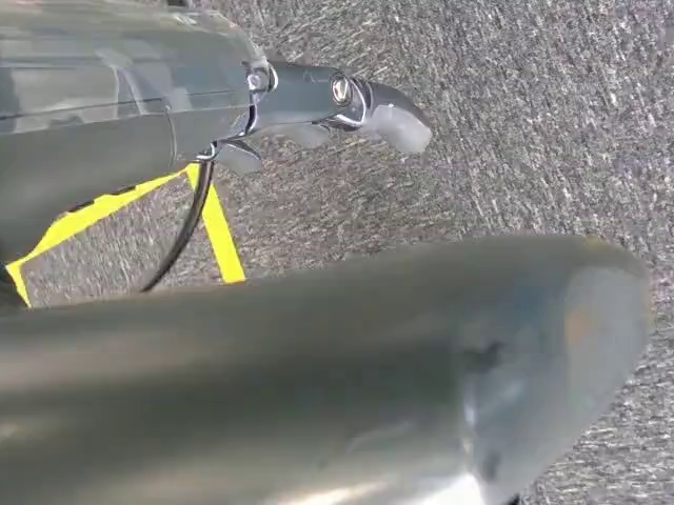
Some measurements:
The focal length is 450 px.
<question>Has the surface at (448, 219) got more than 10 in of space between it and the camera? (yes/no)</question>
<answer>yes</answer>
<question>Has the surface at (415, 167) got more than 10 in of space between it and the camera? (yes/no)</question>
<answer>yes</answer>
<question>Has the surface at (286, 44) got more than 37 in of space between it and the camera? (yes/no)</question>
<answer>no</answer>
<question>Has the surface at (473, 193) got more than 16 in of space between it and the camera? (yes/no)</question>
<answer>yes</answer>
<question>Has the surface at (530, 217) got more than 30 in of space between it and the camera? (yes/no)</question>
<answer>no</answer>
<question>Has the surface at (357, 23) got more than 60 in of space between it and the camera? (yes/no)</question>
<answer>no</answer>
